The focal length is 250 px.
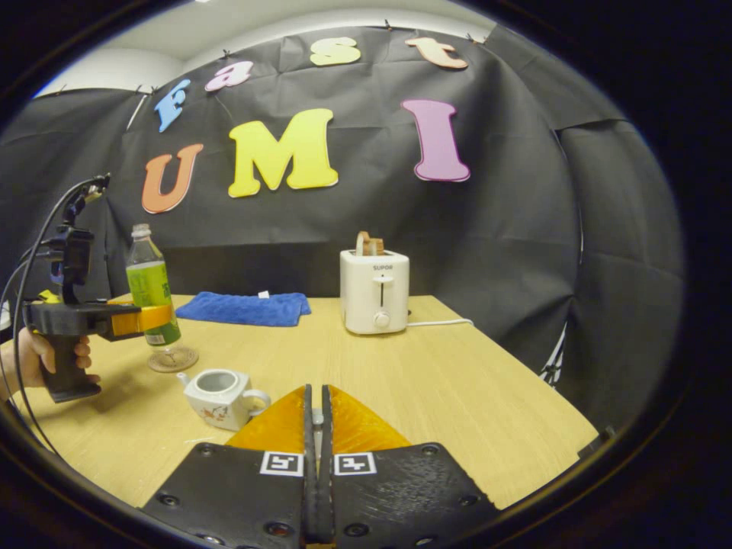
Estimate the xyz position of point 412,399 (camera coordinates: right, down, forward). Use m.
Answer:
(0.065, 0.170, 0.272)

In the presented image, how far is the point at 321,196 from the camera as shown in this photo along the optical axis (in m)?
0.709

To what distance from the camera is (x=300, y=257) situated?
746mm

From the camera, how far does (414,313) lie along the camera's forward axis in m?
0.628

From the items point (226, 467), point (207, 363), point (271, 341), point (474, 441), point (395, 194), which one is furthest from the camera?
point (395, 194)

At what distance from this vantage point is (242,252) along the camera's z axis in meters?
0.748

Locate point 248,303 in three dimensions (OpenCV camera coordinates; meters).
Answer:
(-0.313, 0.086, 0.621)

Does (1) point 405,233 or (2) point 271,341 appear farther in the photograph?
(1) point 405,233

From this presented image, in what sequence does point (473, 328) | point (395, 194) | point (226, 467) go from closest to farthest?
point (226, 467) → point (473, 328) → point (395, 194)

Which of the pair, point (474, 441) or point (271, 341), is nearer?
point (474, 441)

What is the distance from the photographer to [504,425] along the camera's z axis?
0.660 ft

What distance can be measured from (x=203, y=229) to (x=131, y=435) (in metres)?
0.805

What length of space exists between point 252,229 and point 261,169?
0.232 m

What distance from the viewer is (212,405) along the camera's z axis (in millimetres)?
166

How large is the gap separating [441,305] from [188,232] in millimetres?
908

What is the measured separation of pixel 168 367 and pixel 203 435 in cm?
18.2

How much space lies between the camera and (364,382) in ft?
1.034

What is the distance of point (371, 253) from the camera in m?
0.560

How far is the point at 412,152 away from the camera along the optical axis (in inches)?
25.59

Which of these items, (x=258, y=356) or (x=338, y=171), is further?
(x=338, y=171)

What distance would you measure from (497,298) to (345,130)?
739 mm

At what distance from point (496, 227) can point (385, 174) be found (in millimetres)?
367

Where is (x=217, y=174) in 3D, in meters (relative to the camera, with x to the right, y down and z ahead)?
(-0.498, -0.428, 0.717)
